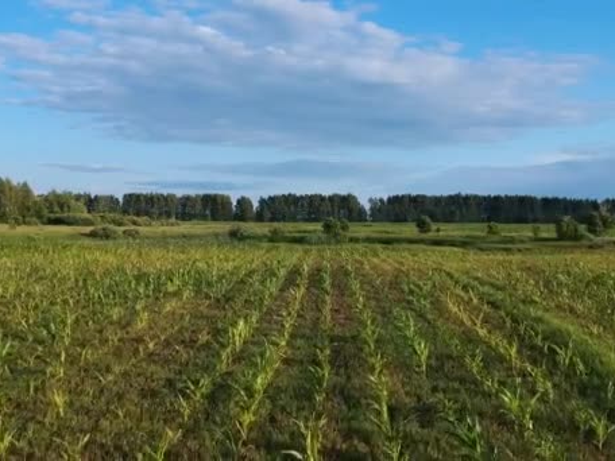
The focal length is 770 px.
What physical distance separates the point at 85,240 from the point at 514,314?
48840 millimetres

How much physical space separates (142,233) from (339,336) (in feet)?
224

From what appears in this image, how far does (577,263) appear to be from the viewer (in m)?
35.2

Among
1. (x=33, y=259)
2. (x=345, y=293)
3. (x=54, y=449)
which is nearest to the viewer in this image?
(x=54, y=449)

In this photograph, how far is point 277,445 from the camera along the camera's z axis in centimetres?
710

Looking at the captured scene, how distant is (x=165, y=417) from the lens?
789cm

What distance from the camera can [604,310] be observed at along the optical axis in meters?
17.8

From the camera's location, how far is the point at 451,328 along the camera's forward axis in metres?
14.1

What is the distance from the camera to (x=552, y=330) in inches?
544

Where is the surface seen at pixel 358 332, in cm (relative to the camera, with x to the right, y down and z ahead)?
(89, 179, 1361)

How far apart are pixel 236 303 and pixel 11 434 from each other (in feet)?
36.4

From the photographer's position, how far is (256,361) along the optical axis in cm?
1035

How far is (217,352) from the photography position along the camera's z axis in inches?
450

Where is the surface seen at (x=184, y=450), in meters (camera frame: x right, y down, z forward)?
(-1.10, 1.96, 6.85)

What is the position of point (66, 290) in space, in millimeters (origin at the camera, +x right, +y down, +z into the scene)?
(-6368, 1588, 20319)

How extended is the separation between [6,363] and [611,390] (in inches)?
310

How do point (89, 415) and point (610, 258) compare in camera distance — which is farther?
point (610, 258)

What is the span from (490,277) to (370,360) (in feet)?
60.3

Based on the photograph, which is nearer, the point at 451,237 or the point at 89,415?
the point at 89,415

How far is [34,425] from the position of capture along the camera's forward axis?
7.55m

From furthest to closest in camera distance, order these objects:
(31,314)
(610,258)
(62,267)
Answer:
1. (610,258)
2. (62,267)
3. (31,314)

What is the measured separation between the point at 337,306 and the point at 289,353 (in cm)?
651

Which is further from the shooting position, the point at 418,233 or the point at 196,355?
the point at 418,233
